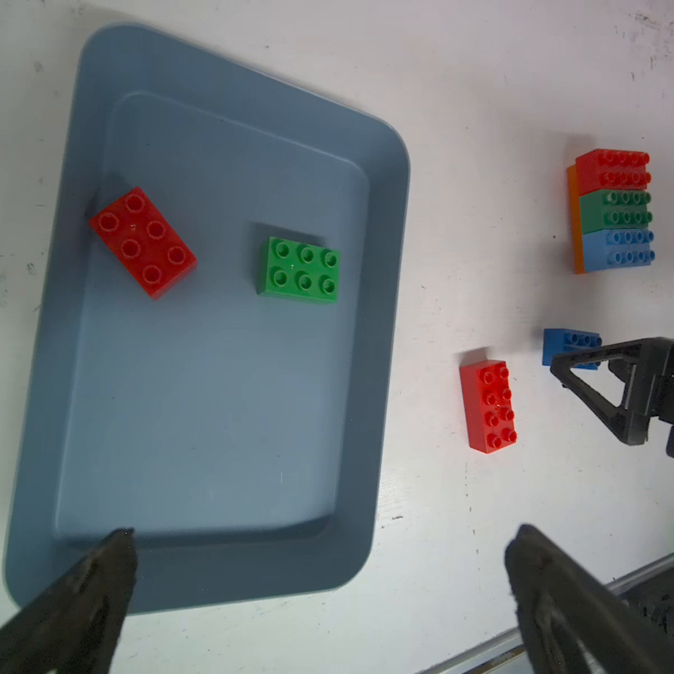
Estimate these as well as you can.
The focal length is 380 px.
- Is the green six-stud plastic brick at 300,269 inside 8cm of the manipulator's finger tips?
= no
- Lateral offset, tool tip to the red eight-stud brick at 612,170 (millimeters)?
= right by 246
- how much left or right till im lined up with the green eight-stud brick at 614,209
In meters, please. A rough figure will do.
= right by 0.25
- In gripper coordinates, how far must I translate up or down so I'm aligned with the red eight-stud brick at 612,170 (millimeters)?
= up by 57
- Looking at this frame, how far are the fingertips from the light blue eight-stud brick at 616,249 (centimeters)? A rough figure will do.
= 36
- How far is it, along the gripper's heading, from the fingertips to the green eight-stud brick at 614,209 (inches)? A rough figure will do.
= 11
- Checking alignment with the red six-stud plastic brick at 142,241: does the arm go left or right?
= left
